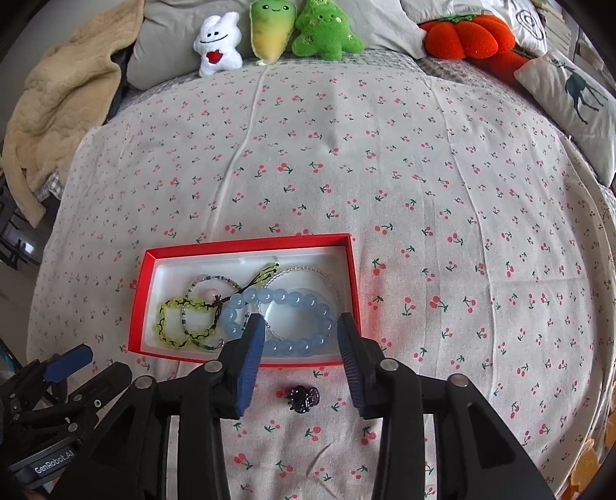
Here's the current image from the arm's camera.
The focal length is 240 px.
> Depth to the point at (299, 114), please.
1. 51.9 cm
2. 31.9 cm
2
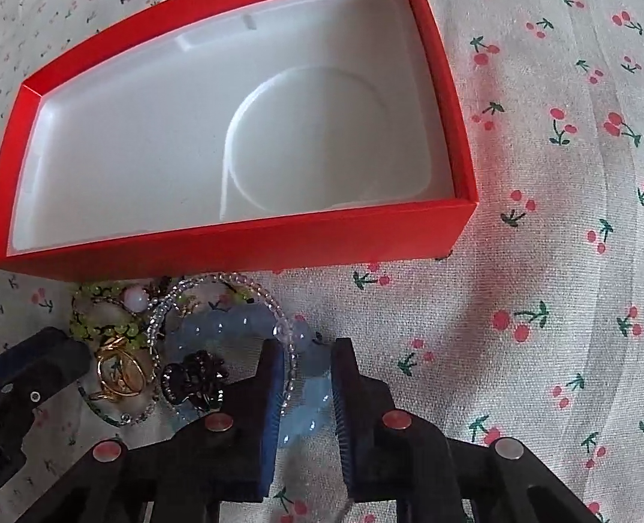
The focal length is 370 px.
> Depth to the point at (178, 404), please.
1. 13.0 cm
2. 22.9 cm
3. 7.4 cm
1
